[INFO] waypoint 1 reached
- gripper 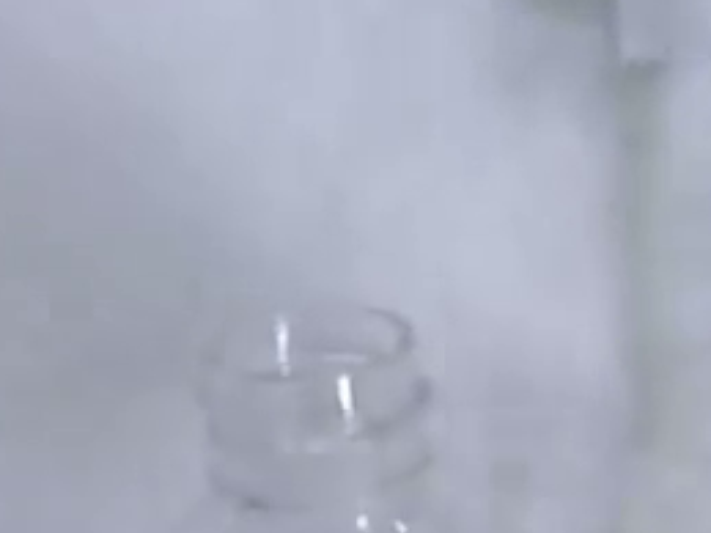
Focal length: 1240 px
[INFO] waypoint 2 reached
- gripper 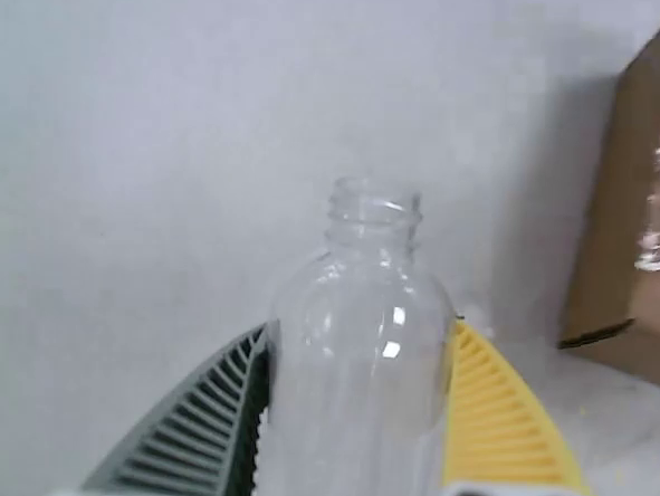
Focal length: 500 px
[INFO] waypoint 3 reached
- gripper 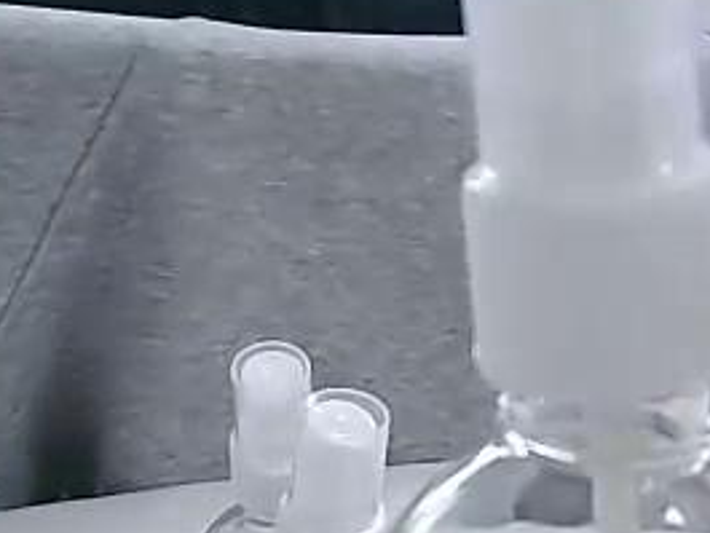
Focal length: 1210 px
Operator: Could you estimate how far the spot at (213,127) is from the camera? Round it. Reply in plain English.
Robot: The spot at (213,127) has a depth from the camera of 49 cm.
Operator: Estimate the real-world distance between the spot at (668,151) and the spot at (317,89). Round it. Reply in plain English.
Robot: Going straight from the spot at (668,151) to the spot at (317,89) covers 42 cm.
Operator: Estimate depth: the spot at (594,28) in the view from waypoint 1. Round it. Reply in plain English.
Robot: The spot at (594,28) in the view from waypoint 1 sits 14 cm from the camera.
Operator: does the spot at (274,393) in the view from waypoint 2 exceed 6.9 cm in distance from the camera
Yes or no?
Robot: yes
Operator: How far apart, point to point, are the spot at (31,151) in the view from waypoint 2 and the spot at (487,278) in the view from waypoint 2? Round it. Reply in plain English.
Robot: Taking depth into account, the spot at (31,151) in the view from waypoint 2 and the spot at (487,278) in the view from waypoint 2 are 22 cm apart.
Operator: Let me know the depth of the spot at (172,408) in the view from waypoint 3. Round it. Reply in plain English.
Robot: Seen from the camera, the spot at (172,408) in the view from waypoint 3 lies at a depth of 53 cm.
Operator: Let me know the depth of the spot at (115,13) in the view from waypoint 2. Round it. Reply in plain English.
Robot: The distance from the camera to the spot at (115,13) in the view from waypoint 2 is 26 cm.
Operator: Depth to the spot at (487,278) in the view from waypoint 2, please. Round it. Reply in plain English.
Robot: The scene depth at the spot at (487,278) in the view from waypoint 2 is 23 cm.
